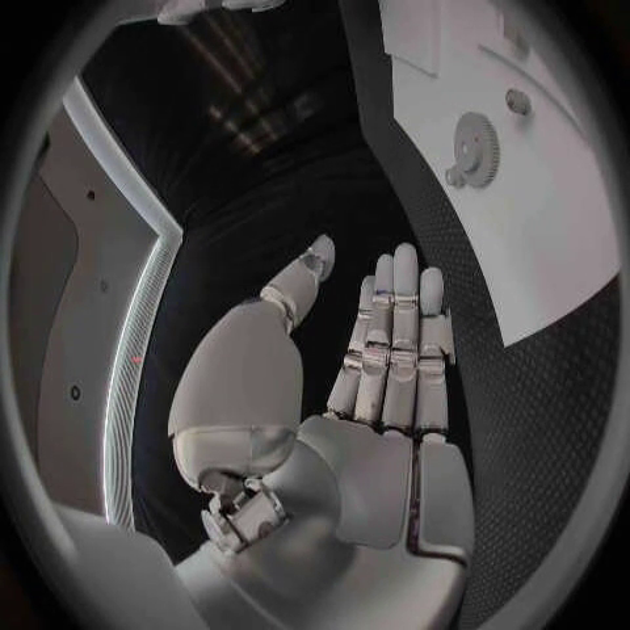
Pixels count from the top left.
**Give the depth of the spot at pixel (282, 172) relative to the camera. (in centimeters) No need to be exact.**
about 115 cm

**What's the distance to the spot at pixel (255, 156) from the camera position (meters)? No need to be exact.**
about 1.17 m

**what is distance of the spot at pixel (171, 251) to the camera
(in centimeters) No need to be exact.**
about 141 cm

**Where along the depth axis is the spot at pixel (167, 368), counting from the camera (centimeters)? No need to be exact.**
about 112 cm

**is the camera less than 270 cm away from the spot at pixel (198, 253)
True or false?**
true

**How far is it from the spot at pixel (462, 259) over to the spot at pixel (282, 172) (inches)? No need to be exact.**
about 52 in

